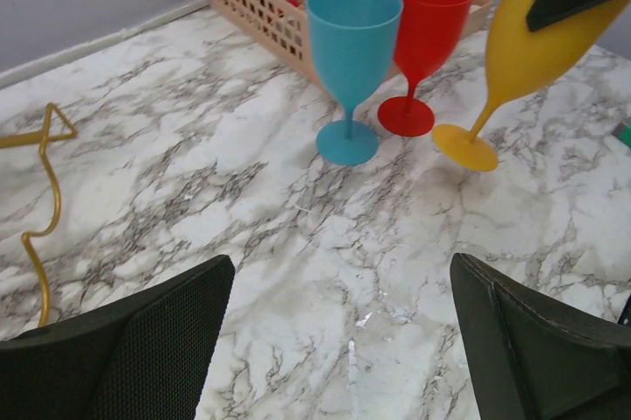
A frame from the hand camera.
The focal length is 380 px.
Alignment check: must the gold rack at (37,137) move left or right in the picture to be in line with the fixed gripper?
right

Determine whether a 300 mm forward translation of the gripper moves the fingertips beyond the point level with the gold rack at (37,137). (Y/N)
Y

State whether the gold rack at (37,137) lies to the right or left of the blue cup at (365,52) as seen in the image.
left

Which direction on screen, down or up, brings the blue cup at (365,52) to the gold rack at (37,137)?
down

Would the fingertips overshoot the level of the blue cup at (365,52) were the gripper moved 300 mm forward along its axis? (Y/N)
Y

